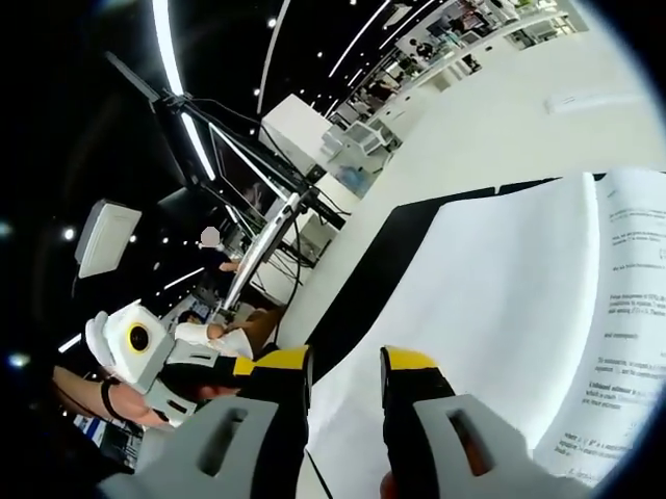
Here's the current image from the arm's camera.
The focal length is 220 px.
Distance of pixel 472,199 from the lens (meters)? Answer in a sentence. Relative to the camera, pixel 472,199 sits at a depth of 0.19 m.
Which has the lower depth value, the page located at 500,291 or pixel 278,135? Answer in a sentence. When the page located at 500,291 and pixel 278,135 are compared by distance to the camera, the closer is the page located at 500,291.
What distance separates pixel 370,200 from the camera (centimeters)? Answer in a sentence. The range from the camera to pixel 370,200 is 47 cm.
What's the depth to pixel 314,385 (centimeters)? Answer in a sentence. Pixel 314,385 lies at roughly 21 cm from the camera.
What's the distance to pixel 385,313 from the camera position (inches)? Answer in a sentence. Looking through the camera, pixel 385,313 is about 8 in away.
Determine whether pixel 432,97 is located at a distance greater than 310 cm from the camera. Nope.
